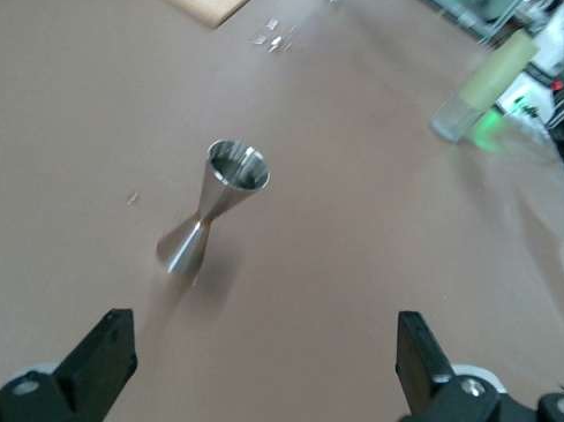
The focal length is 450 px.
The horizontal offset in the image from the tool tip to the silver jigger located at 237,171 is 33 millimetres left.
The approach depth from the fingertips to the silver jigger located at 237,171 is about 168 millimetres.
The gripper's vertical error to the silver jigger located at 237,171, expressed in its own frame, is 32 millimetres up.
